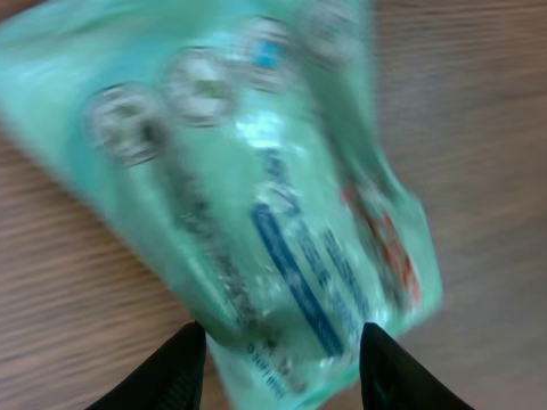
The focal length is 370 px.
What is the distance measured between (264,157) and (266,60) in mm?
22

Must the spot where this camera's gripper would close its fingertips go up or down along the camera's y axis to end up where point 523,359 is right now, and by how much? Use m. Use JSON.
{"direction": "down", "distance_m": 0.048}

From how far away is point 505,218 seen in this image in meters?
0.155

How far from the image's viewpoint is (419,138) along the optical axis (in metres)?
0.128

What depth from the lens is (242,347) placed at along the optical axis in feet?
0.300

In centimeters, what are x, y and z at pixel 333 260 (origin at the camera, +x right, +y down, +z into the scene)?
(1.5, 1.4, 9.2)

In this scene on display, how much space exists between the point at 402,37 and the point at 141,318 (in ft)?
0.387

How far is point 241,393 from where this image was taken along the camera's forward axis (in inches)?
3.84

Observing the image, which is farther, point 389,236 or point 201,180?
point 389,236

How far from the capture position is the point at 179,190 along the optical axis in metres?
0.080

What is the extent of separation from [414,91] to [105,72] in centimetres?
9.4

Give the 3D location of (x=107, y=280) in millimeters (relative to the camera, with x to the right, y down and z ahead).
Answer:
(-46, 21, 105)

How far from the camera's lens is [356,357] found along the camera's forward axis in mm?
98

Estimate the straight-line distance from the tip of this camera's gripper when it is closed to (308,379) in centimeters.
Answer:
1.4

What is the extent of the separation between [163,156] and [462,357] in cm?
16.9

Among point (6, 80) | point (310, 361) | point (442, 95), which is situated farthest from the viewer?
point (442, 95)

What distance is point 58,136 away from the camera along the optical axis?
0.073 metres

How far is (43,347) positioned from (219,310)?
0.056 meters

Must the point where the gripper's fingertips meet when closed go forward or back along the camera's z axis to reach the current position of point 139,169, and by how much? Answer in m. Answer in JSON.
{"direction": "back", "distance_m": 0.017}

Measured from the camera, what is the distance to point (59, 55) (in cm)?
7.1

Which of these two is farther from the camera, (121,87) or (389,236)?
(389,236)

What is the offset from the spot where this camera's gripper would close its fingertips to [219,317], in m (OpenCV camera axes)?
(-0.015, -0.008, -0.008)

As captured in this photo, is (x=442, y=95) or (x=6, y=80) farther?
(x=442, y=95)

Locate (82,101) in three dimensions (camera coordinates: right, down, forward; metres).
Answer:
(-0.037, -0.020, 0.072)

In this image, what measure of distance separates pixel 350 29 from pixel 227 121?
0.042 metres

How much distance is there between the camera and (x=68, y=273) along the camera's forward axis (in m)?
0.100

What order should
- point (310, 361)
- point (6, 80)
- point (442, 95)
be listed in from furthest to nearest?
point (442, 95) → point (310, 361) → point (6, 80)
